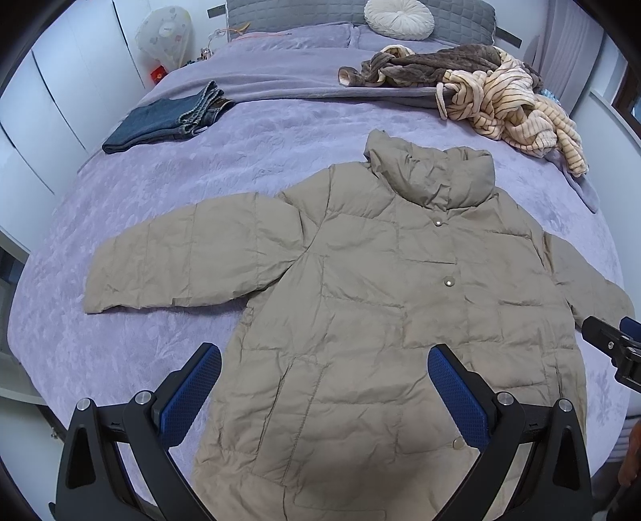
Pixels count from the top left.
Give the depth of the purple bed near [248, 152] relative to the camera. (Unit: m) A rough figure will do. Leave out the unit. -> 0.44
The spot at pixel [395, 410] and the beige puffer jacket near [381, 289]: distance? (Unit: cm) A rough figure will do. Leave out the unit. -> 15
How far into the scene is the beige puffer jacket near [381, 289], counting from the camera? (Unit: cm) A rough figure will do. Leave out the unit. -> 30
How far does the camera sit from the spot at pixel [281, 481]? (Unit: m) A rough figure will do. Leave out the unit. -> 0.19
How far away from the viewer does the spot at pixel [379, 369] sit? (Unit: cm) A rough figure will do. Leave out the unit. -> 25
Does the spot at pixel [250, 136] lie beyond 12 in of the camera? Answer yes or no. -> Yes.
